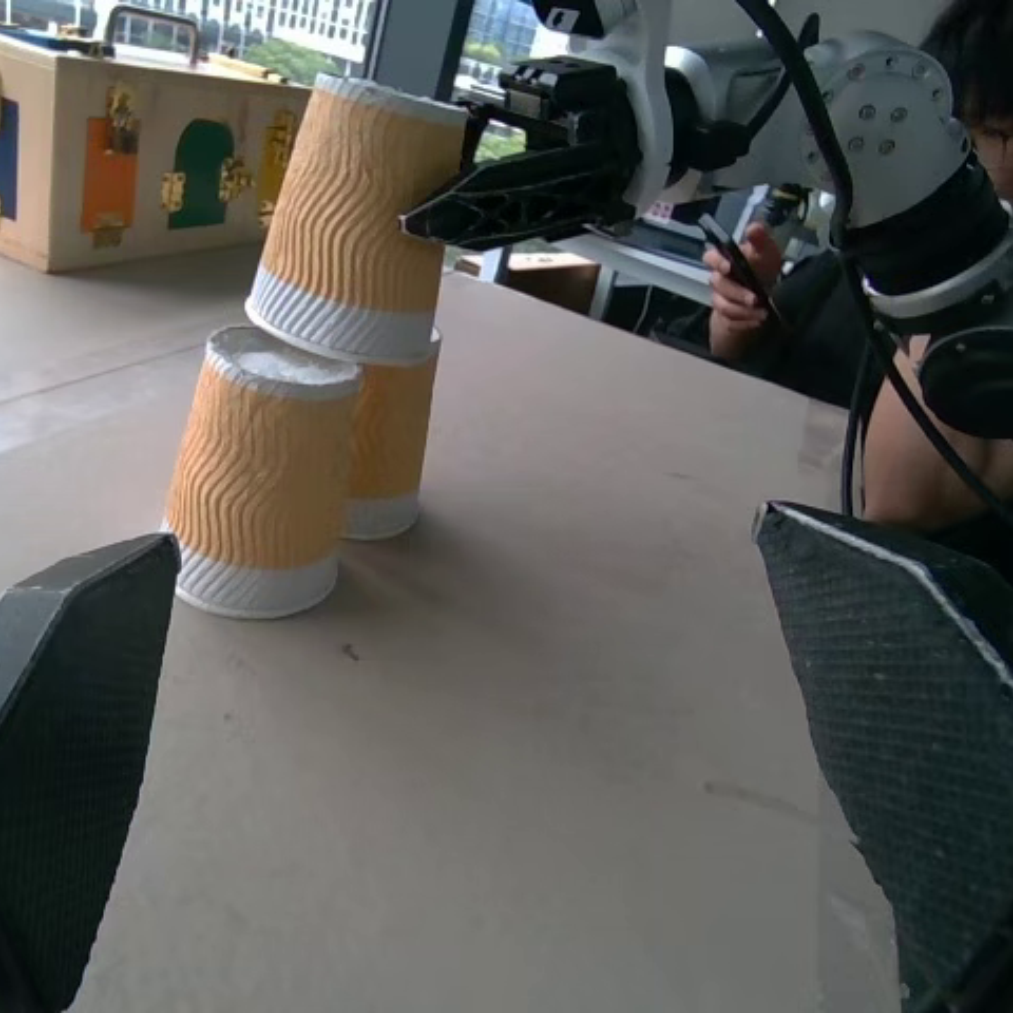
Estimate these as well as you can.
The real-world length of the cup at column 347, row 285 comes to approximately nine centimetres.
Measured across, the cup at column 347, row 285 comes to six centimetres.
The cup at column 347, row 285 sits thirty centimetres from the camera.
